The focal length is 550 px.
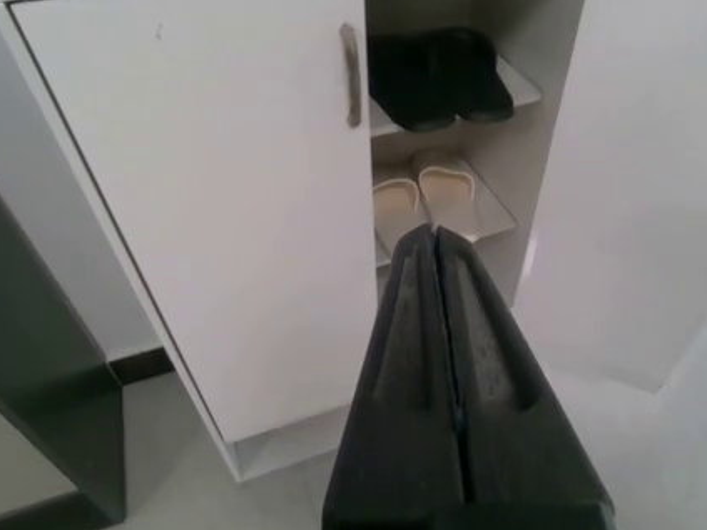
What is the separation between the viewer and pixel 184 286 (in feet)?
1.870

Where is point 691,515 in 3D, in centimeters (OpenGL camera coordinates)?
(52.8, -39.3, -82.8)

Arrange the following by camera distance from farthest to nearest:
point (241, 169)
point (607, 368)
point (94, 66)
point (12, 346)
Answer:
1. point (607, 368)
2. point (12, 346)
3. point (241, 169)
4. point (94, 66)

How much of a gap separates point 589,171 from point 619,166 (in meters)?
0.033

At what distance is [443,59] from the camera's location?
65.9cm

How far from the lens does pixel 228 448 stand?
32.74 inches

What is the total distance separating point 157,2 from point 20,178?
46.4 centimetres

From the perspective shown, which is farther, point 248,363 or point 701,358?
point 701,358

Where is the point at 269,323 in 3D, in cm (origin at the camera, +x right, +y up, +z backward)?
(-9.7, -6.9, -65.6)

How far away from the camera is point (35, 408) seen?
2.246 feet

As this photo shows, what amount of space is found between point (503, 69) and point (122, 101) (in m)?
0.457

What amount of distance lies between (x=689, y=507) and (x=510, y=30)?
2.526ft

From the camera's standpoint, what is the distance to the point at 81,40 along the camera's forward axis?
38.6cm

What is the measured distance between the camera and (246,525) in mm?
873

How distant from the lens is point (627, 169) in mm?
594

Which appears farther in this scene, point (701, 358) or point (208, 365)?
point (701, 358)

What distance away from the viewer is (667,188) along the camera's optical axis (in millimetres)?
584

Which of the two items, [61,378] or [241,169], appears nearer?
[241,169]

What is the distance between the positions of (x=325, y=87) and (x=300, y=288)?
0.795 ft

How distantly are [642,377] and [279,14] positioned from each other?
71.0 cm

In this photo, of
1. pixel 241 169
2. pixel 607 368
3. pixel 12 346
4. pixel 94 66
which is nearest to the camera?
pixel 94 66

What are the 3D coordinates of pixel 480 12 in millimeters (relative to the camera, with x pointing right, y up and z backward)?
(170, 338, -733)

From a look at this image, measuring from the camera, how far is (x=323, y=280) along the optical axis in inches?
25.01
